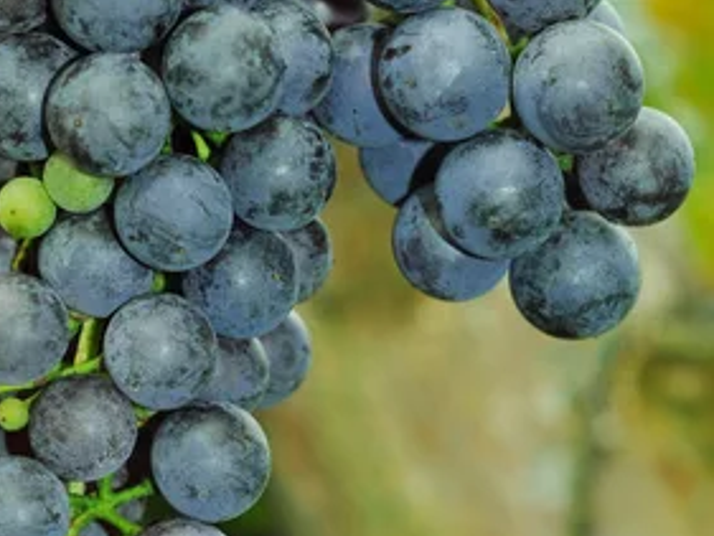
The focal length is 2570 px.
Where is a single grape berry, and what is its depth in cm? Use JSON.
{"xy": [578, 278], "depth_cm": 33.0}
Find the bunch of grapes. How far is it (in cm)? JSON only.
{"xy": [204, 227], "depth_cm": 31.1}
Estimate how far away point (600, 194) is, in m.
0.330
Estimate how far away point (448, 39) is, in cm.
31.7
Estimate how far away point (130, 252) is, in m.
0.319
